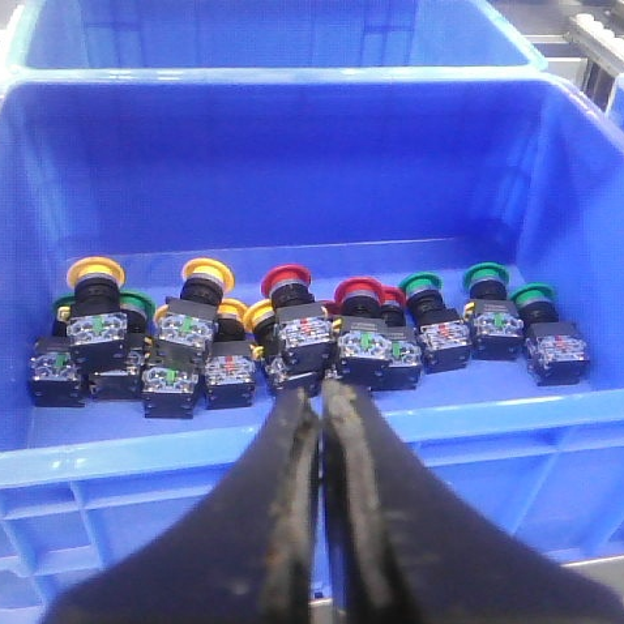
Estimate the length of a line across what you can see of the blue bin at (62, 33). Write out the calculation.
True size ≈ 42.6 cm
Opposite edges: (15, 34), (518, 34)
Apparent size = 518 - 15 = 503 px
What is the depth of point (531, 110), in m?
0.524
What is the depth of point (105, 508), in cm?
25.4
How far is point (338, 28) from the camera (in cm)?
77.7
